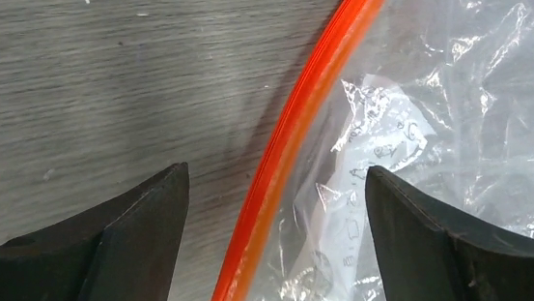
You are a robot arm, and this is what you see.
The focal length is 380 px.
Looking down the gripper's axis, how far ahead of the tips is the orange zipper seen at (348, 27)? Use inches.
2.9 inches more.
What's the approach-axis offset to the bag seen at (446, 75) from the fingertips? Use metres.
0.091 metres or so.
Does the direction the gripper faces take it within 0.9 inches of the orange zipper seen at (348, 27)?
No
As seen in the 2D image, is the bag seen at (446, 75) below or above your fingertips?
The bag seen at (446, 75) appears above the fingertips in the 2D image.
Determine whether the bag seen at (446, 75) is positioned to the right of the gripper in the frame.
Yes
